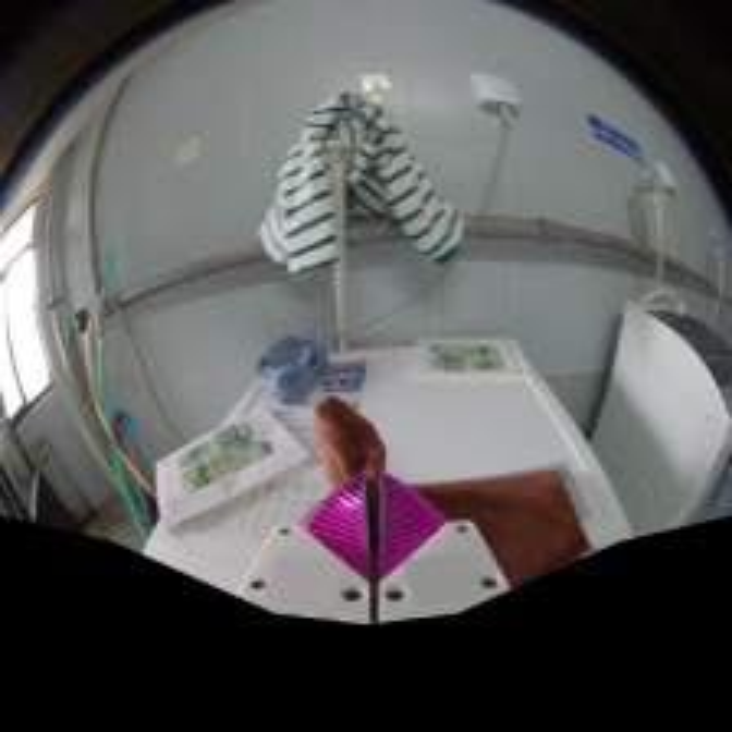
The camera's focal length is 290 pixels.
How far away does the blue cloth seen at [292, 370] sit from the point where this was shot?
53.9 cm
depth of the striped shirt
39.4 cm
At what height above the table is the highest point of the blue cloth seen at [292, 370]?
5.1 cm
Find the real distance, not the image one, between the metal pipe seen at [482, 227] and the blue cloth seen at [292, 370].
46.4 cm
